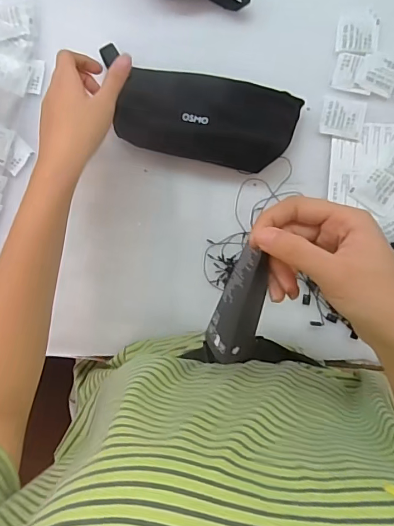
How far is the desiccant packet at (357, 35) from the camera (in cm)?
44.5
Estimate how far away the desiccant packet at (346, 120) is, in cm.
44.3
